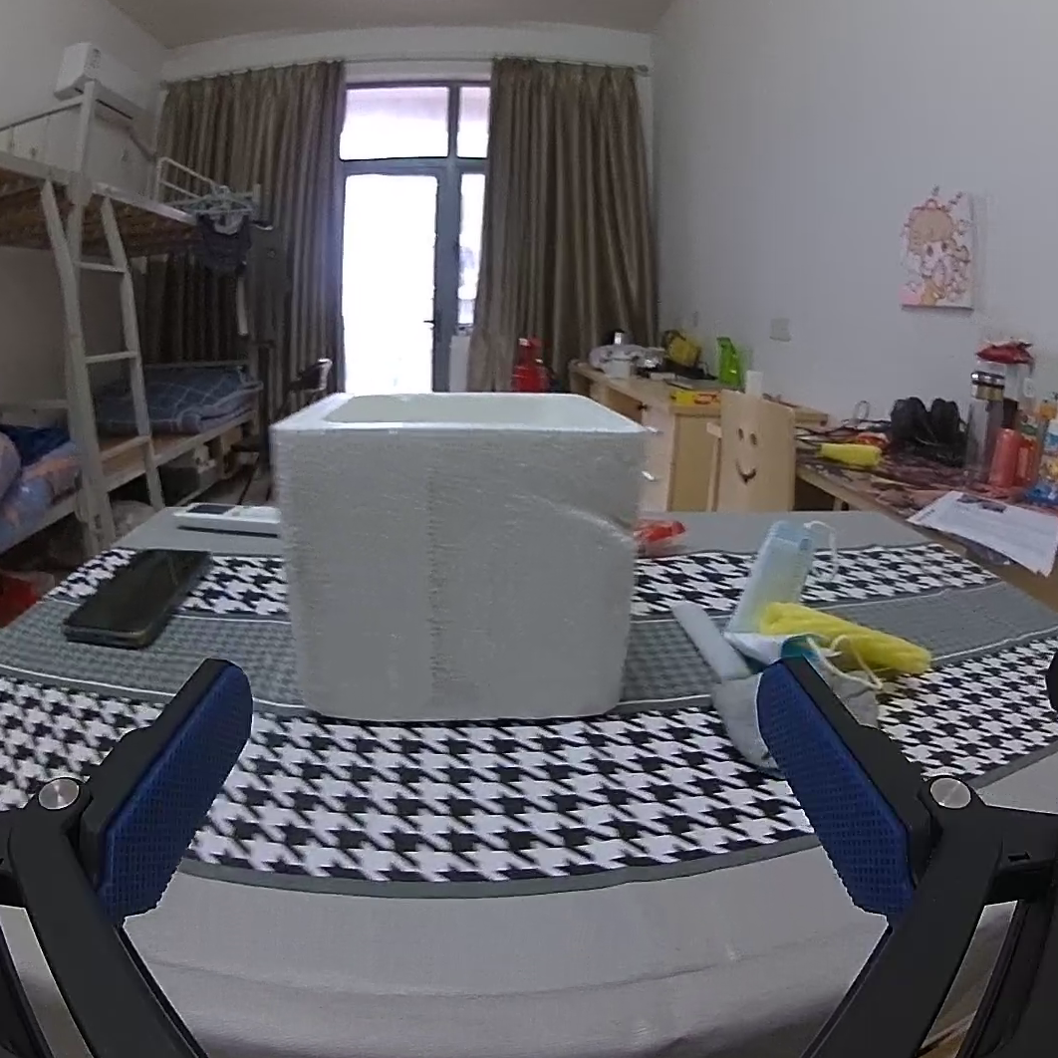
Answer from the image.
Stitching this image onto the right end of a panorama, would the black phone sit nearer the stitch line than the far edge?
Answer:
yes
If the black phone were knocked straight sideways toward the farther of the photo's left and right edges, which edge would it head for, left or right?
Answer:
right
